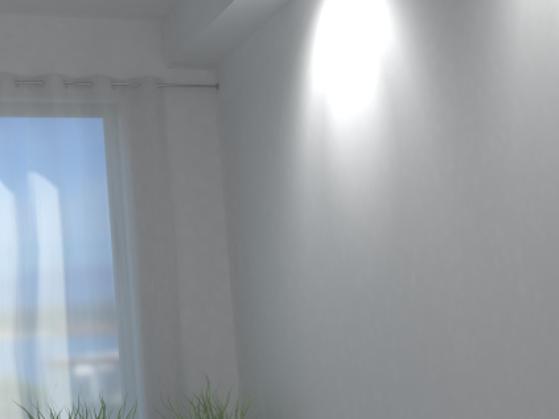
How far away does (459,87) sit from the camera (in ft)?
15.1

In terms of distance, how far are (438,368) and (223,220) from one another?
8.89 ft

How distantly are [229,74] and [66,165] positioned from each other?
111 centimetres

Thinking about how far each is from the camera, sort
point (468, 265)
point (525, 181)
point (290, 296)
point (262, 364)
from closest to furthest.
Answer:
point (525, 181) → point (468, 265) → point (290, 296) → point (262, 364)

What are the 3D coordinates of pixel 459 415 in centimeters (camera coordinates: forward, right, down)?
(464, 72, 83)

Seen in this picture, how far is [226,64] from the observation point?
7142mm

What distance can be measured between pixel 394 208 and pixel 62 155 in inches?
97.2

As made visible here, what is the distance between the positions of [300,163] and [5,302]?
6.13 ft

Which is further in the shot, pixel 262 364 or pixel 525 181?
pixel 262 364

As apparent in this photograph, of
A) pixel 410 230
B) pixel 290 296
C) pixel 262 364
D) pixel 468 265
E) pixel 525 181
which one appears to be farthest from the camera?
pixel 262 364

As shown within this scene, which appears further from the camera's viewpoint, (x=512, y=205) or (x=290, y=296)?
(x=290, y=296)

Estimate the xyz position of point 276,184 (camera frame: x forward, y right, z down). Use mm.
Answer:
(6425, -12, -137)

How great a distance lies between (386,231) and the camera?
205 inches

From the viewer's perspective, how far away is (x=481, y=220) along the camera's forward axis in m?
4.46

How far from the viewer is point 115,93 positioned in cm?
707

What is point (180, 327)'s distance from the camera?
22.9 ft

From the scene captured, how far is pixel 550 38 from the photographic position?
13.2ft

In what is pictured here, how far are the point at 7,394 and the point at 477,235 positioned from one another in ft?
10.5

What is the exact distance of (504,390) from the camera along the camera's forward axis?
14.2ft

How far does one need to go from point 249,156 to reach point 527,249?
289 centimetres

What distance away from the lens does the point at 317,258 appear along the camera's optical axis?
19.4ft

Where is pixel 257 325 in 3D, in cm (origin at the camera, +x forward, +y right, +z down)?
(677, -13, 67)

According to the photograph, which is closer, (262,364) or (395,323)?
(395,323)
